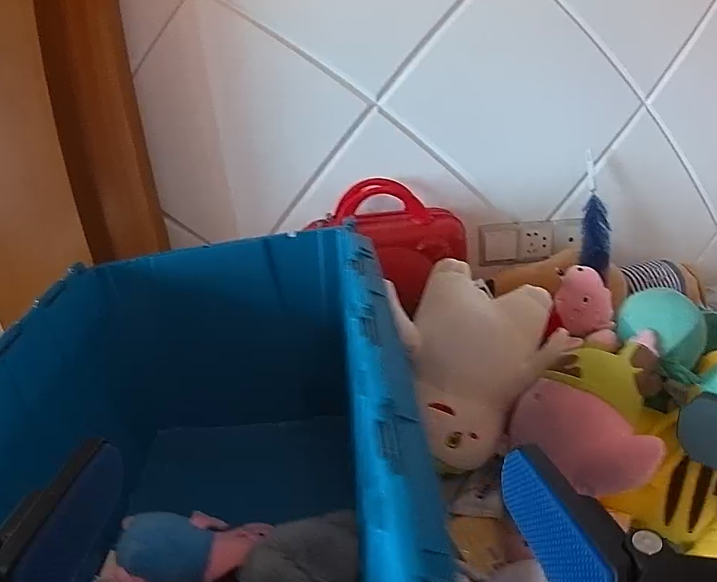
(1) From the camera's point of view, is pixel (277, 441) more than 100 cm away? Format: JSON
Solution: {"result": false}
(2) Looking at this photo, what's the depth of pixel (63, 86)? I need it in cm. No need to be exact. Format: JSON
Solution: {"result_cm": 63}
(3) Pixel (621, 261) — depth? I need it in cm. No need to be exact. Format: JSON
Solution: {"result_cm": 96}
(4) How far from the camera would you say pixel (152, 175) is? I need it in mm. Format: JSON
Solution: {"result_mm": 788}
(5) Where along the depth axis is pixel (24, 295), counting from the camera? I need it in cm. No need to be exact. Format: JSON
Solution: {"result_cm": 75}
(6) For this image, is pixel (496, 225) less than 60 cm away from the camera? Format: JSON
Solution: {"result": false}
